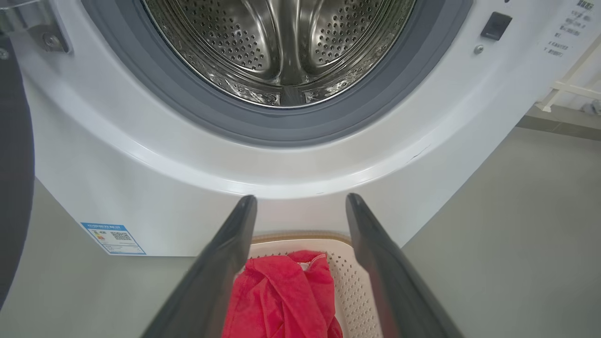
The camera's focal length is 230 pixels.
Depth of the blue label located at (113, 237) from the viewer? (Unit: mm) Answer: 379 mm
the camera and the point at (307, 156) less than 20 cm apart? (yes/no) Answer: no
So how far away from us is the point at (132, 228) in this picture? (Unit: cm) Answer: 36.5 cm
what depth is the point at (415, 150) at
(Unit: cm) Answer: 29.8 cm
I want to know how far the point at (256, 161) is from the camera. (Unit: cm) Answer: 31.9 cm
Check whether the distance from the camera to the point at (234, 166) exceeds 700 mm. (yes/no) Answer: no
